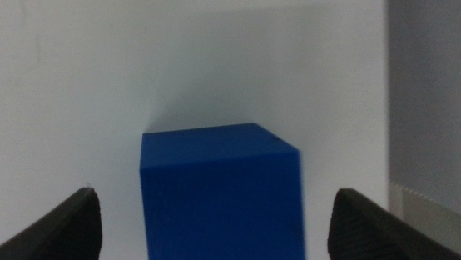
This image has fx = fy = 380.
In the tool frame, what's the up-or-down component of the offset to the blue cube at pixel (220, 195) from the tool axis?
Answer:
The gripper's vertical error to the blue cube at pixel (220, 195), expressed in its own frame, is 0.009 m up.
